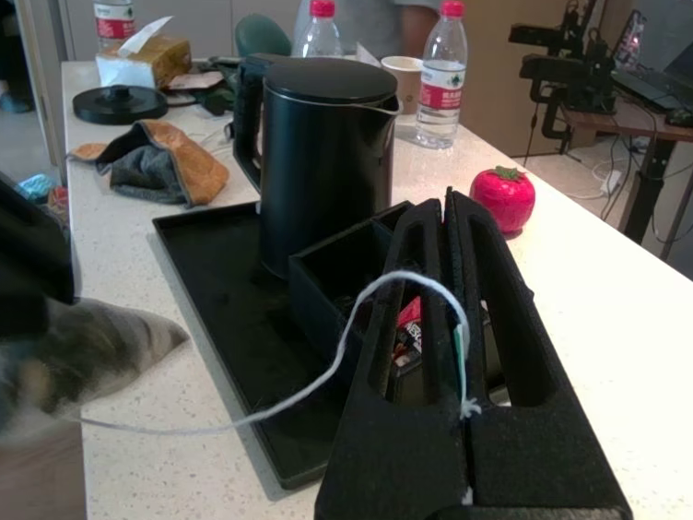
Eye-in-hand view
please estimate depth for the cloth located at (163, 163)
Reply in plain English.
I'd estimate 71.6 cm.
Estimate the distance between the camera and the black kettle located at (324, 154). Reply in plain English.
I'd estimate 50.7 cm.
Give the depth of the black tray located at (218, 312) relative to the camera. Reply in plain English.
The depth is 53.2 cm.
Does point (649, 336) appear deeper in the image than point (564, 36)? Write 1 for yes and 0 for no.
0
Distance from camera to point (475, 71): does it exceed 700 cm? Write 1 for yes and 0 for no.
0
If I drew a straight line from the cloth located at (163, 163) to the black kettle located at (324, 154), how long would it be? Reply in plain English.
The distance is about 28.9 cm.
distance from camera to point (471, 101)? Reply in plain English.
Roughly 277.3 cm.
